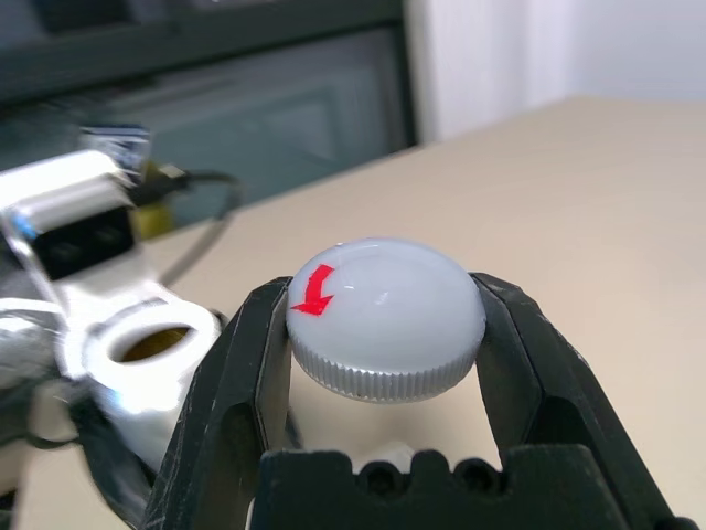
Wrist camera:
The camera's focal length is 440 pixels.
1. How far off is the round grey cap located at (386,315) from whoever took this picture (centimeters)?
Depth: 10.9 centimeters.
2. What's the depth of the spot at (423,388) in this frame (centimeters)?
Roughly 10.0 centimeters.
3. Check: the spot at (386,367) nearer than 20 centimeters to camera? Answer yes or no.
Yes.
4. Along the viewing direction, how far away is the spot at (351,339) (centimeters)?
Looks like 10.4 centimeters.
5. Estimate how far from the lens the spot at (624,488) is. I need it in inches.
That's 2.5 inches.
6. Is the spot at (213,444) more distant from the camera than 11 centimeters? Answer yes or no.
No.
